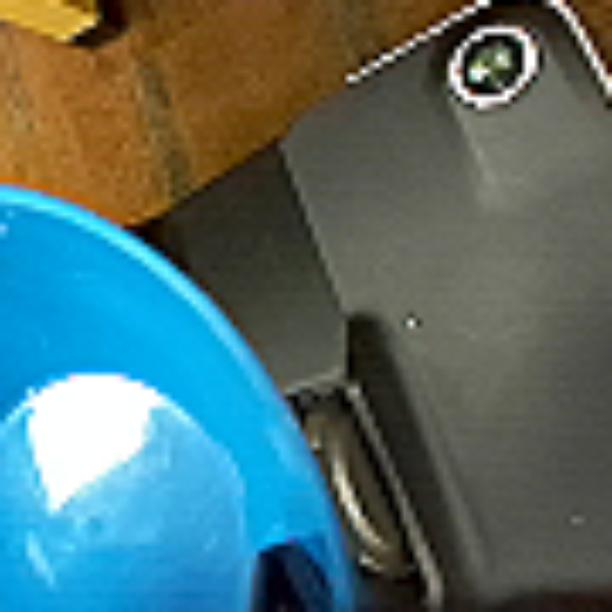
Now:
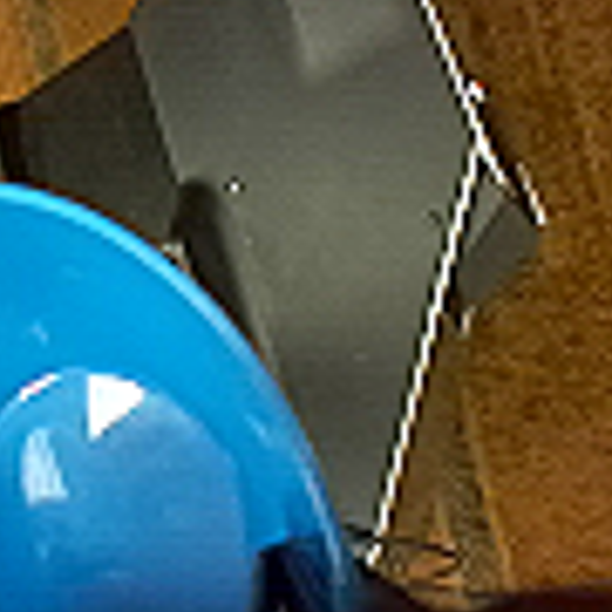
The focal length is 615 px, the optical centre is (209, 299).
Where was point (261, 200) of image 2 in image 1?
[445, 339]
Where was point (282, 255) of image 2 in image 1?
[471, 399]
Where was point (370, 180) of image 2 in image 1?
[577, 323]
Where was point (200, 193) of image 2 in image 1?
[371, 326]
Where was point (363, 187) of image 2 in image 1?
[569, 330]
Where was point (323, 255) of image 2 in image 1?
[522, 402]
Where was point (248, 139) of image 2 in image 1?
[424, 274]
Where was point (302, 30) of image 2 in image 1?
[483, 161]
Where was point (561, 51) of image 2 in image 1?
out of view
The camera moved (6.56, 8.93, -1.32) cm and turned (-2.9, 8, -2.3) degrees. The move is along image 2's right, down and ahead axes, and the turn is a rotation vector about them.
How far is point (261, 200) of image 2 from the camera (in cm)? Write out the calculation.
Match in image 1: (445, 339)
Lens distortion: small
Corrected for the turn = (445, 339) rotated by (2.9, -8, 2.3) degrees = (349, 314)
Parallax in y = 314 - 200 = 114 px
Pixels from centre = 314 - 299 = 15 px
Depth = (focal length * move down - pixels from centre * move ahead) / parallax = (615 * 8.93 - 15 * (-1.32)) / 114 = (5491.95 - (-19.8)) / 114 = 5511.75 / 114 = 48.3 cm
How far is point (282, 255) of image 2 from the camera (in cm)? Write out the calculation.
Match in image 1: (471, 399)
Lens distortion: small
Corrected for the turn = (471, 399) rotated by (2.9, -8, 2.3) degrees = (370, 372)
Parallax in y = 372 - 255 = 117 px
Pixels from centre = 372 - 299 = 73 px
Depth = (focal length * move down - pixels from centre * move ahead) / parallax = (615 * 8.93 - 73 * (-1.32)) / 117 = (5491.95 - (-96.36)) / 117 = 5588.31 / 117 = 47.8 cm
